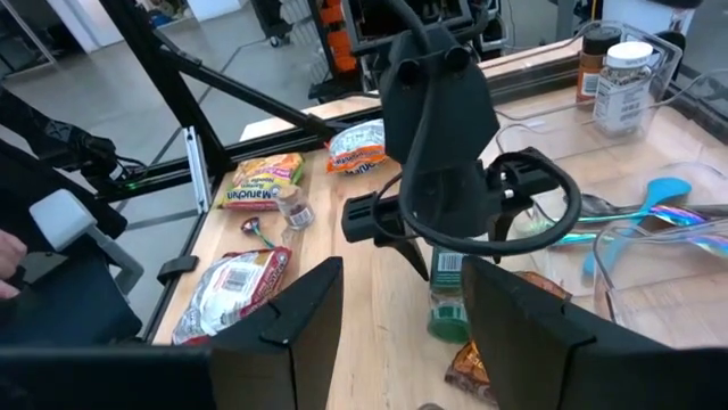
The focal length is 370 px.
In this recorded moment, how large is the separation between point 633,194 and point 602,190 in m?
0.030

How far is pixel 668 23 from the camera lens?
5.529ft

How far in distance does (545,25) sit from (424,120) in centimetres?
315.5

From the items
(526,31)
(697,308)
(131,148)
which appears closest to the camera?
(697,308)

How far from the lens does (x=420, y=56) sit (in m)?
0.186

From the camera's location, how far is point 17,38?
4636 millimetres

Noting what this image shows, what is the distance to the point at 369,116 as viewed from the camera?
2.260ft

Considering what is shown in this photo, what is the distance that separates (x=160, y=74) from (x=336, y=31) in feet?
6.880

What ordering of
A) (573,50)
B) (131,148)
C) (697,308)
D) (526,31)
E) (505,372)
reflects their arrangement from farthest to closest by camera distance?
(131,148) → (526,31) → (573,50) → (697,308) → (505,372)

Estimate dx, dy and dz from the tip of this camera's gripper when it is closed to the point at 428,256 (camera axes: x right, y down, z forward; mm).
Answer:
(63, 39, 324)

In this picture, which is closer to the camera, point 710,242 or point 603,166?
point 710,242

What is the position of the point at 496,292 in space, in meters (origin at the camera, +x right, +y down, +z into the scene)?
(0.029, 0.019, 0.082)

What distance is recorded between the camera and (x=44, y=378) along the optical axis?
0.116 feet

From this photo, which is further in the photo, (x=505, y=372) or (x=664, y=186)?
(x=664, y=186)

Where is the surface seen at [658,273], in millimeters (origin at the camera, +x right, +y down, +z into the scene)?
(275, 62, 342)

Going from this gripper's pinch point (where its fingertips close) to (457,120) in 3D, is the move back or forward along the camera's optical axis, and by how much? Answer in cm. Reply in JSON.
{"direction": "forward", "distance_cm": 8.6}

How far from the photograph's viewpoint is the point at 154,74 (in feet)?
1.894

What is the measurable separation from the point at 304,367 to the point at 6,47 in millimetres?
6699

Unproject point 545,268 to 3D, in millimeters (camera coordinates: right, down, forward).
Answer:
(186, 63, 379)

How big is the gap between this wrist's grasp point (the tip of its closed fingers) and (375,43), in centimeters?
17.7

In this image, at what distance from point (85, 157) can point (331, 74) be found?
7.723 feet

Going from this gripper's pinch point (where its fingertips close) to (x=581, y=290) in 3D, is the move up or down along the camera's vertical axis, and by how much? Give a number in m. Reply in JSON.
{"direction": "down", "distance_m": 0.061}

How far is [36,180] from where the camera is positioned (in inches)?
38.05

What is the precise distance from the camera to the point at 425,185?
0.734ft

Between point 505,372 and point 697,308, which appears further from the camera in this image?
point 697,308

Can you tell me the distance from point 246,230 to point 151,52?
30.8 cm

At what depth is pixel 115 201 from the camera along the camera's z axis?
751mm
